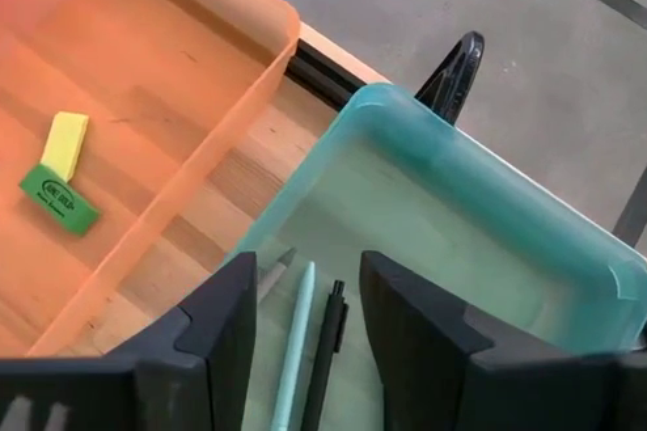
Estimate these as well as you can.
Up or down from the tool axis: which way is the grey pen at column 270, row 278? down
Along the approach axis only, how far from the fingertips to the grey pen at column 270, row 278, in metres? 0.137 metres
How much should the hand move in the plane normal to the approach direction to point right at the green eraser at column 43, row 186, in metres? left by 0.154 metres; down by 0.030 metres
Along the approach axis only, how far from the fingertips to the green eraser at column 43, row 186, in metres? 0.151 metres
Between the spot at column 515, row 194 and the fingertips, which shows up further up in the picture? the spot at column 515, row 194
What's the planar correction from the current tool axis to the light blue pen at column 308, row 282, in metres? right by 0.011 metres; down by 0.090 metres
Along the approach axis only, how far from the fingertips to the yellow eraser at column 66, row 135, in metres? 0.178 metres
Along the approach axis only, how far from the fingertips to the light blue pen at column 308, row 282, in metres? 0.138 metres
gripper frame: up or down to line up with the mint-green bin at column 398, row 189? down
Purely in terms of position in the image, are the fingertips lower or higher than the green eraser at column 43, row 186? lower
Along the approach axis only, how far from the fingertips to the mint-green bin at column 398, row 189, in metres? 0.177 metres
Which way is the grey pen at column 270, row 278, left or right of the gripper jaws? left
